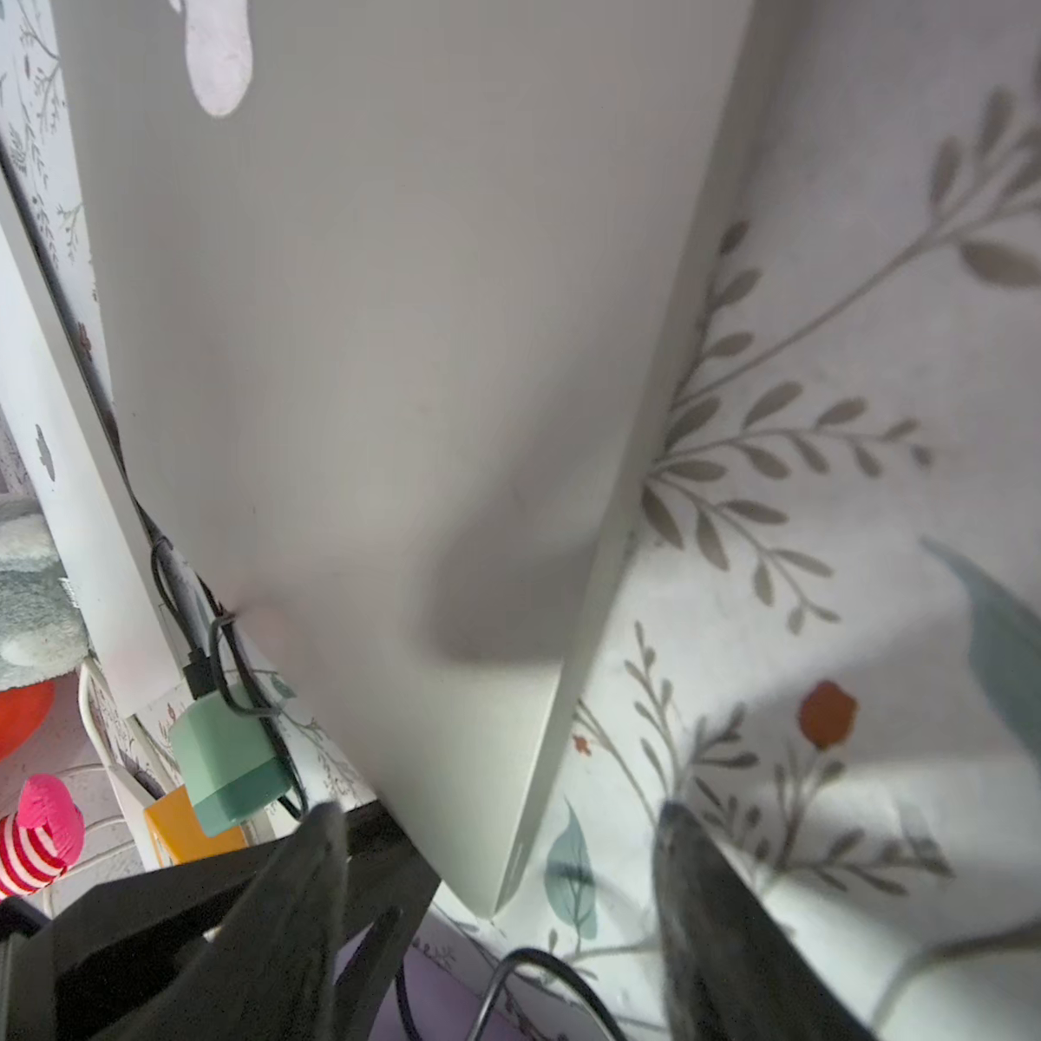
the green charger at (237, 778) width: 39 mm.
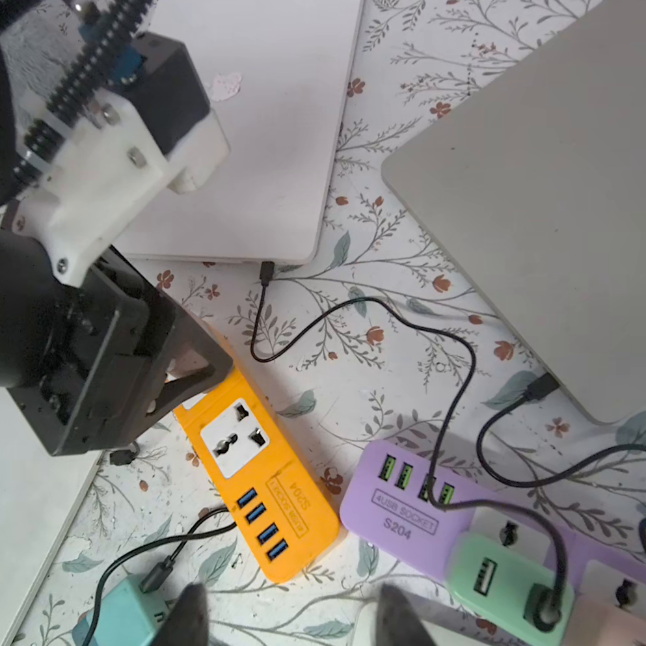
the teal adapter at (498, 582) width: 26 mm.
